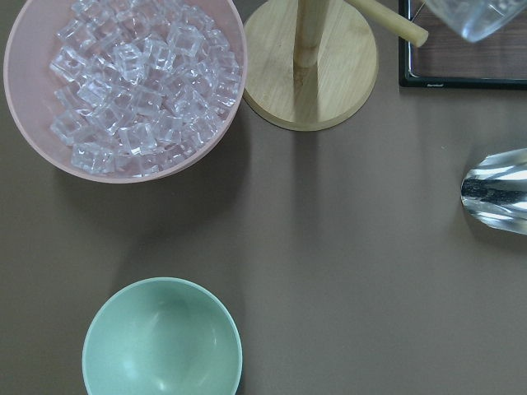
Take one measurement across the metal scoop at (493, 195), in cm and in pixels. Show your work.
True size ≈ 7.1 cm
Edge pixels: (493, 155), (493, 228)
Size in the image = 228 - 155 = 73 px
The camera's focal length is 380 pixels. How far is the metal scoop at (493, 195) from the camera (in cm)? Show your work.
Depth = focal length × true size / size in the image = 380 × 7.1 / 73 = 37.0 cm
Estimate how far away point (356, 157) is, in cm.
39.4
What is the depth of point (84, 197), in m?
0.395
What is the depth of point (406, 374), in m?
0.369
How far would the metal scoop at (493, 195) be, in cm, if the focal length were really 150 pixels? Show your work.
Depth = focal length × true size / size in the image = 150 × 7.1 / 73 = 14.6 cm
